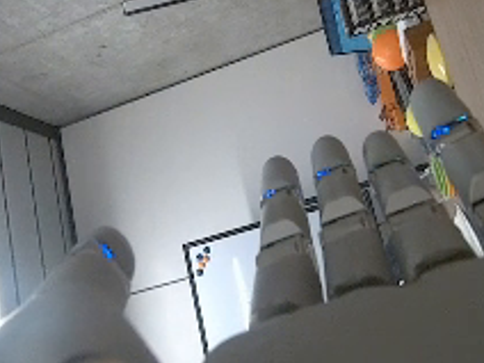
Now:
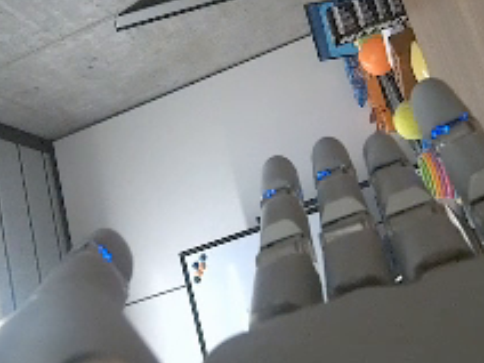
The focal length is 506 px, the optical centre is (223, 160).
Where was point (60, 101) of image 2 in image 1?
[68, 88]
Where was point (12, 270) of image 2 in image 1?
[16, 262]
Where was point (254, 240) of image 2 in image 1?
[256, 238]
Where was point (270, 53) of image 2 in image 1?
[281, 46]
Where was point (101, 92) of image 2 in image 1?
[110, 80]
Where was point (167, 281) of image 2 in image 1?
[171, 273]
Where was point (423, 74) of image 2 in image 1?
[439, 68]
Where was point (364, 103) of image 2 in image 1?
[375, 100]
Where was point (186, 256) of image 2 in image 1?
[190, 248]
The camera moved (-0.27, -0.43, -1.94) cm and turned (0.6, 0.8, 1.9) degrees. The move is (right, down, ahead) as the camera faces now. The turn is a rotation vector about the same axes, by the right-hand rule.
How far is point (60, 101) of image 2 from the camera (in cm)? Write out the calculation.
Same point in image 1: (68, 88)
Lens distortion: small, but non-square pixels can throw off triangulation
Depth by eye ≈ 225.9 cm
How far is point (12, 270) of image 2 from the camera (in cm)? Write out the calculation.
Same point in image 1: (16, 262)
Lens distortion: small, but non-square pixels can throw off triangulation
Depth by eye ≈ 207.9 cm
